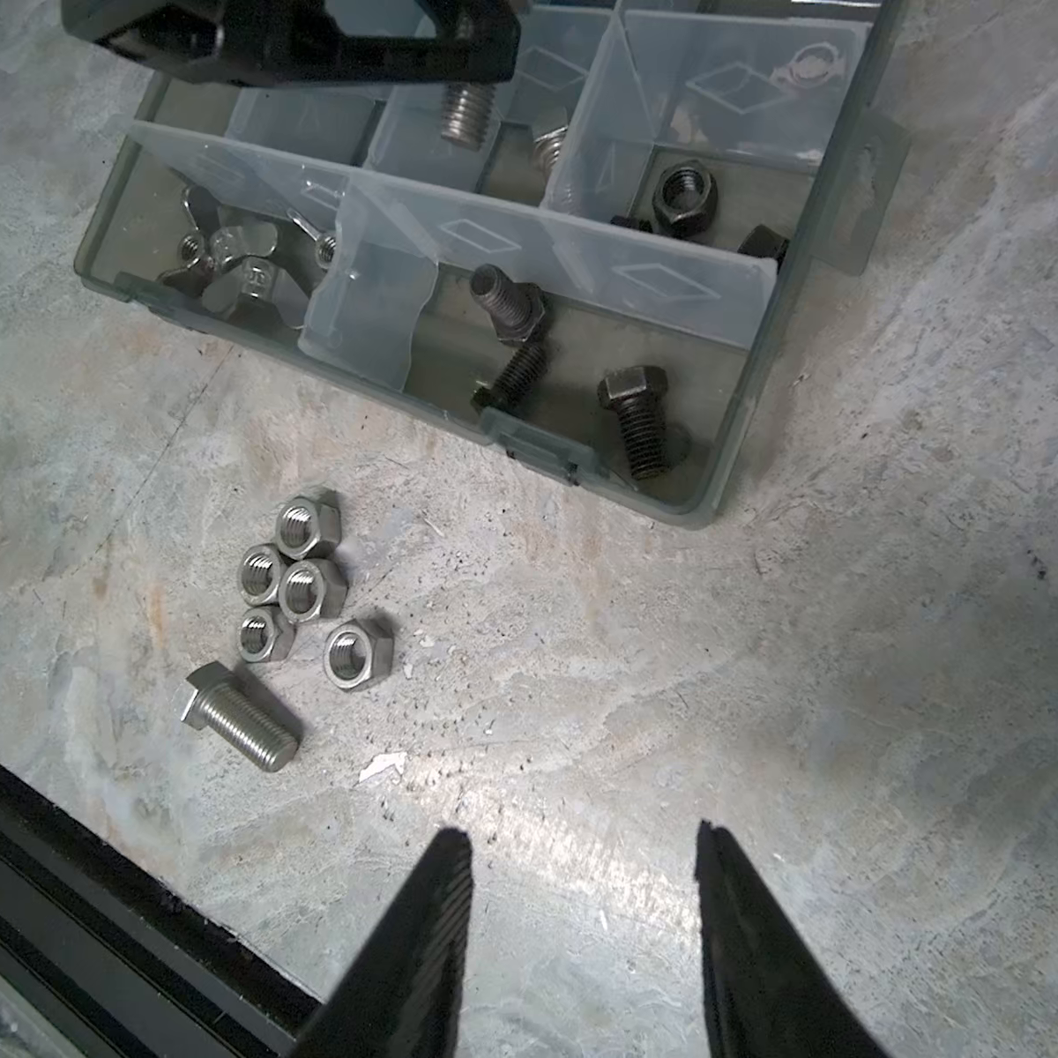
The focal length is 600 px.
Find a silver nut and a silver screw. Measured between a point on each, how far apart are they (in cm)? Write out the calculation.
Silver nut: at (309, 523), depth ≈ 25.9 cm
Silver screw: at (215, 707), depth ≈ 24.0 cm
Gap in the image plane ≈ 7.6 cm
Depth gap = 25.9 - 24.0 = 1.9 cm
Total distance = √(gap in the image plane² + depth gap²) = √(7.6² + 1.9²) = 7.8 cm
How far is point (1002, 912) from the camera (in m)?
0.164
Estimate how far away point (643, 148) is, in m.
0.223
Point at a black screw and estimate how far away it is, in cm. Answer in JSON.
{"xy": [633, 387], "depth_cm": 19.7}
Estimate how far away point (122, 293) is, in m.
0.255
